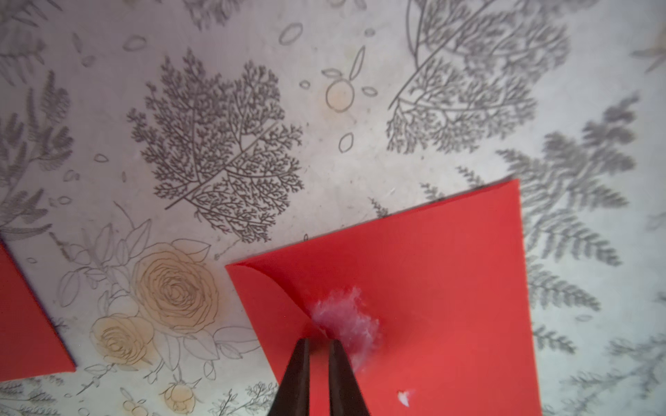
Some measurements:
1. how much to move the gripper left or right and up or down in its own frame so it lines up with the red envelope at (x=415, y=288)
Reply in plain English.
To center the red envelope at (x=415, y=288) on the tool axis, the gripper moves 3.5 centimeters right and 2.3 centimeters up.
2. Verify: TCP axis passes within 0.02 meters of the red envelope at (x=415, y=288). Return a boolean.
false
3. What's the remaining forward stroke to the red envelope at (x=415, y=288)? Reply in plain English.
The fingertips would come level with the red envelope at (x=415, y=288) after a forward move of 0.7 centimeters.
